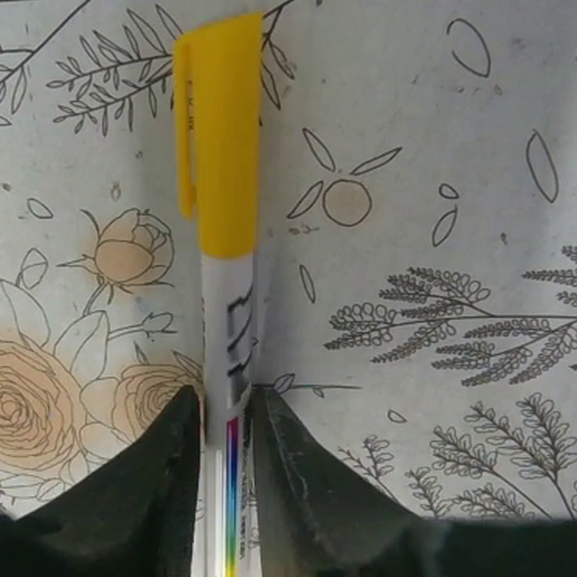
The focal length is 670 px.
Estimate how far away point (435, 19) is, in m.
0.112
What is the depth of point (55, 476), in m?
0.176
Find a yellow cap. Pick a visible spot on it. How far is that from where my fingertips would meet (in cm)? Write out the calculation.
Where the fingertips would meet: at (229, 403), depth: about 14.9 cm
Yellow cap: at (219, 50), depth: about 11.5 cm
Forward = object depth - fingertip depth = 11.5 - 14.9 = -3.4 cm
Right of the fingertips: about -0.2 cm
Down from the fingertips: about -6.5 cm
Straight-line distance = sqrt(forward^2 + right^2 + down^2) = sqrt((-3.4)^2 + (-0.2)^2 + (-6.5)^2) = 7.3 cm
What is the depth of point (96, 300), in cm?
15.0
